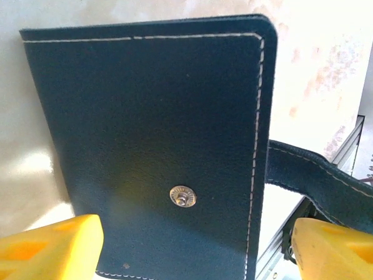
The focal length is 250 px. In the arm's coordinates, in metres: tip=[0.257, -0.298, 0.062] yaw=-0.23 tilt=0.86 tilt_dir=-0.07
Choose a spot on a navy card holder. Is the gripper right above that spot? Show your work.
Navy card holder: pixel (157, 112)
Where the gripper would land: (198, 228)
Gap right in the image ≈ -0.012 m
Gap up in the image ≈ 0.046 m
Image right, in the arm's axes = (cos(yaw), sin(yaw)) = (cos(-0.23), sin(-0.23)) = (0.974, -0.228)
Image up, in the arm's axes = (-sin(yaw), cos(yaw)) = (0.228, 0.974)
Move = gap right × image right + gap up × image up = -0.012 × (0.974, -0.228) + 0.046 × (0.228, 0.974) = (-0.001, 0.048) m
New position = tip + move = (0.257, -0.298) + (-0.001, 0.048) = (0.256, -0.250) m
Length of the move = √((-0.001)² + 0.048²) = 0.048 m
Lined up (within 0.02 m)? 0.048 ≥ 0.02, so no
